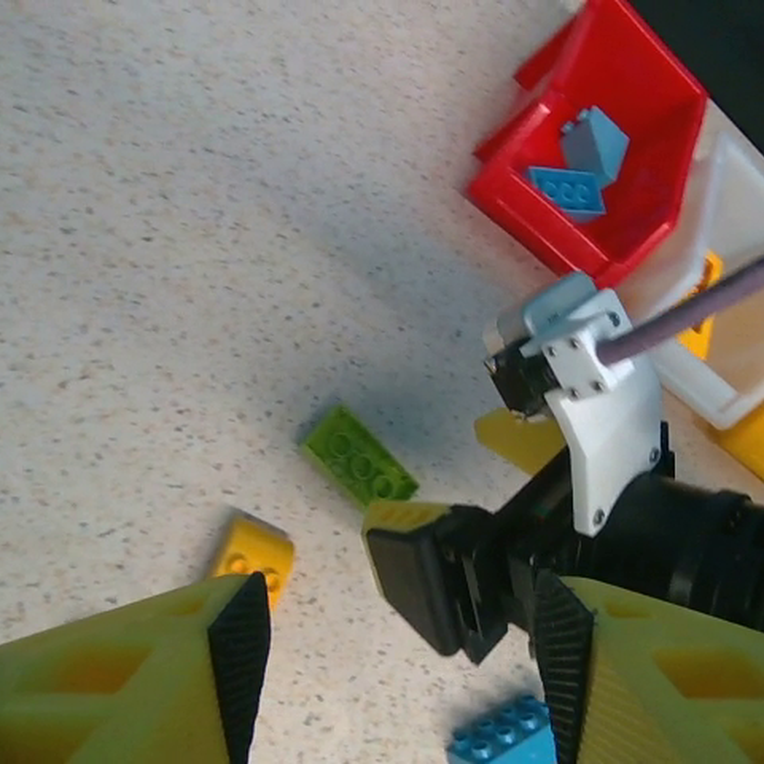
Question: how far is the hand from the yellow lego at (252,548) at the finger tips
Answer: 7.9in

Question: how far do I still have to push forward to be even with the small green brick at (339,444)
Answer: 8.0in

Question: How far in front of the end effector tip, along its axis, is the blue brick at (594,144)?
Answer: 16.1in

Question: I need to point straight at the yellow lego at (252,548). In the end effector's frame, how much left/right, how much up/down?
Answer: Left by 2.7in, down by 4.8in

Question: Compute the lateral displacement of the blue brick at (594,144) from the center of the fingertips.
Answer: Right by 5.3in

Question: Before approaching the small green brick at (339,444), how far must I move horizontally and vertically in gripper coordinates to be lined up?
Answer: Left by 1.3in, down by 4.0in

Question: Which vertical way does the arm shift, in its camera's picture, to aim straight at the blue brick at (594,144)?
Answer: Up

